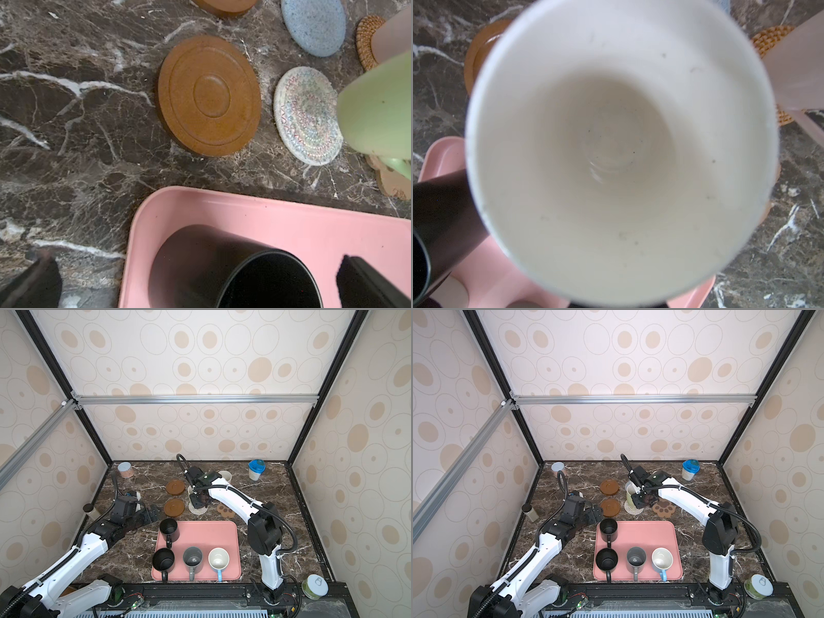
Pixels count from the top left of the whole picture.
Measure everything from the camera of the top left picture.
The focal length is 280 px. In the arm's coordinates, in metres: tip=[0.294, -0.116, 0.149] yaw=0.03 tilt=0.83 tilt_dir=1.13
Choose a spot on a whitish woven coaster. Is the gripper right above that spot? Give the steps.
Whitish woven coaster: pixel (306, 115)
Where the gripper would land: (118, 226)
Offset right in the picture ≈ 0.198 m
Offset up in the picture ≈ 0.101 m
Picture right, in the arm's axes = (cos(yaw), sin(yaw)) = (cos(0.03), sin(0.03)) = (1.000, 0.030)
Picture up, in the arm's axes = (-sin(yaw), cos(yaw)) = (-0.030, 1.000)
Move = offset right · picture right + offset up · picture up = 0.198 · (1.000, 0.030) + 0.101 · (-0.030, 1.000) = (0.195, 0.107) m
New position = tip + move = (0.294, -0.116) + (0.195, 0.107) = (0.489, -0.009) m
Length of the move = √(0.195² + 0.107²) = 0.222 m
Lined up (within 0.02 m)? 0.222 ≥ 0.02, so no
